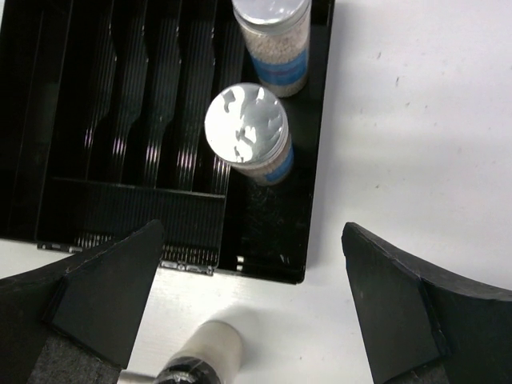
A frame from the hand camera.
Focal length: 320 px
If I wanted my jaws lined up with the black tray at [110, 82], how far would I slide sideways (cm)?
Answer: left 18.4 centimeters
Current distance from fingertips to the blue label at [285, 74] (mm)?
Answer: 200 millimeters
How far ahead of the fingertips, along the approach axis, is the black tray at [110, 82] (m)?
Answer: 0.266 meters
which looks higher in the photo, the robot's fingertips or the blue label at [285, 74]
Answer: the blue label at [285, 74]
